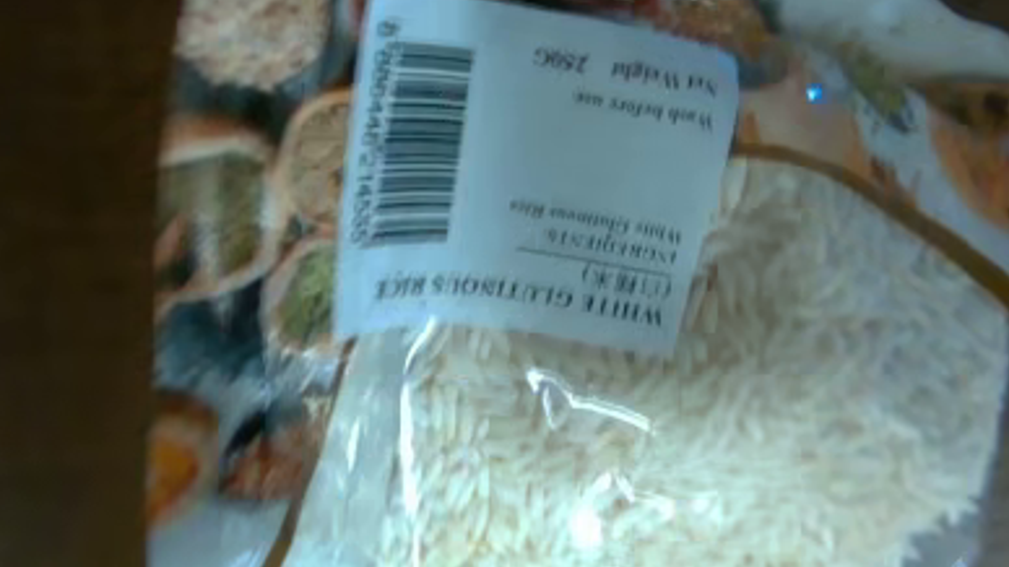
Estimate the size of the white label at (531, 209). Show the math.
Real size ≈ 3.8 cm
Edge pixels: (517, 330), (556, 15)
Size in pixels = √((556 - 517)² + (330 - 15)²) = 317 px
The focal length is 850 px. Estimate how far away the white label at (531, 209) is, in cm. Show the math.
Distance = focal length · real size / size in pixels = 850 · 3.8 / 317 = 10.2 cm
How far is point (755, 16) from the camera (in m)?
0.11
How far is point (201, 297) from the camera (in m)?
0.09
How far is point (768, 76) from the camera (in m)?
0.11
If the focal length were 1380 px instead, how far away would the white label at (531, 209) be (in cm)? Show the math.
Distance = focal length · real size / size in pixels = 1380 · 3.8 / 317 = 16.5 cm
